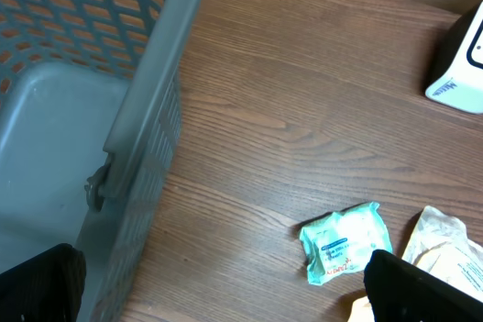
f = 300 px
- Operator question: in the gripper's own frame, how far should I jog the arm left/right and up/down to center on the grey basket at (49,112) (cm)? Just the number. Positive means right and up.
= (-23.1, -4.8)
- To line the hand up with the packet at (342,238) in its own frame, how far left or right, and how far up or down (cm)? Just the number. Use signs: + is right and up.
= (14.9, -17.8)
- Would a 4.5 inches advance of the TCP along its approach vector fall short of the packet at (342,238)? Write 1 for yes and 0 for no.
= 1
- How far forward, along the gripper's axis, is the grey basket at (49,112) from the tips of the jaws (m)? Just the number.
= 0.311
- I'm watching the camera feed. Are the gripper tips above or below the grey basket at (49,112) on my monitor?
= below
